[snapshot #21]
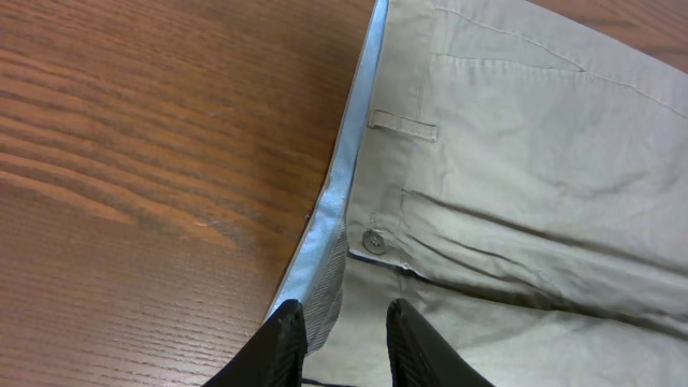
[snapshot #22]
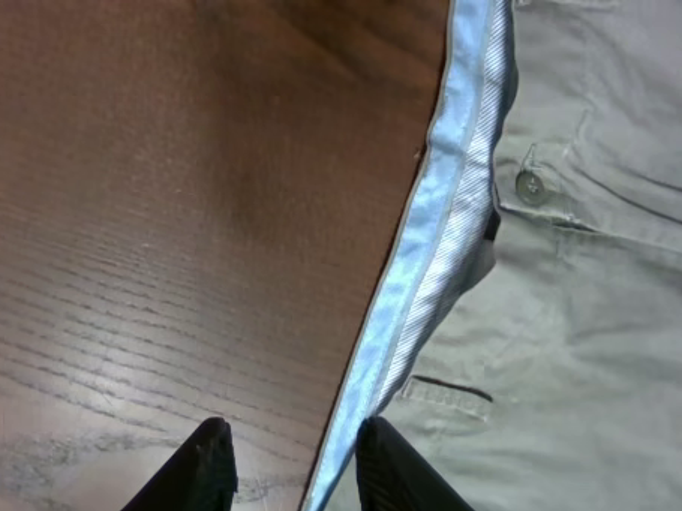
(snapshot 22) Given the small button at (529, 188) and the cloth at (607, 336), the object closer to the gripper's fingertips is the small button.
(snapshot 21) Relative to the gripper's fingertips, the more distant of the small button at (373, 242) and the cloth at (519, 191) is the cloth.
